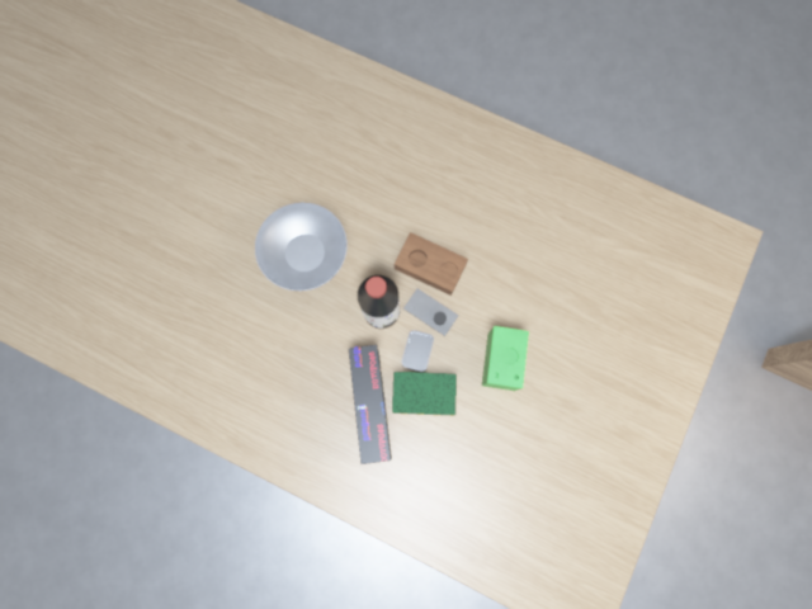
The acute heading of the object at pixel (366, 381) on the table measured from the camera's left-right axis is 83 deg.
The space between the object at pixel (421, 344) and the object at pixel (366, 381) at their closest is 4 cm.
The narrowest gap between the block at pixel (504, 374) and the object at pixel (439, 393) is 5 cm.
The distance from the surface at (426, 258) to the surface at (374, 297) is 20 cm.
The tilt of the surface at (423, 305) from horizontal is 0 deg.
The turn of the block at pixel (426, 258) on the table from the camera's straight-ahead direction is 63 deg.
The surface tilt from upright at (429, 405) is 90 deg.
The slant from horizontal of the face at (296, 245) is 1 deg.
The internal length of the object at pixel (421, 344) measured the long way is 6 cm.
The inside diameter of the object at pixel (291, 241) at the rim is 16 cm.
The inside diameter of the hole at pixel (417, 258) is 3 cm.
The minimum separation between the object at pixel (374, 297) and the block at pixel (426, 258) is 5 cm.
